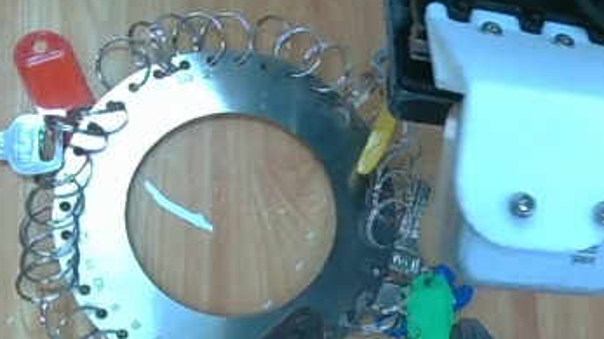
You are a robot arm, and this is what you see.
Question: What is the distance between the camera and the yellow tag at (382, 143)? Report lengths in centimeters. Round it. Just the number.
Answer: 32

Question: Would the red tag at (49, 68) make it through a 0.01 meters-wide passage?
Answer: Nope

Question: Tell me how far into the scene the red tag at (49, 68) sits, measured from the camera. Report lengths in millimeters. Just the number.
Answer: 299

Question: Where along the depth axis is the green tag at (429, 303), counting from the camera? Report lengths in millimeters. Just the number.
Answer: 332

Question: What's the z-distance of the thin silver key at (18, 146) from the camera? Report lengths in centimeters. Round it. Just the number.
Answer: 29

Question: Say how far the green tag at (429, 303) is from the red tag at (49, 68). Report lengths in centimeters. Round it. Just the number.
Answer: 18

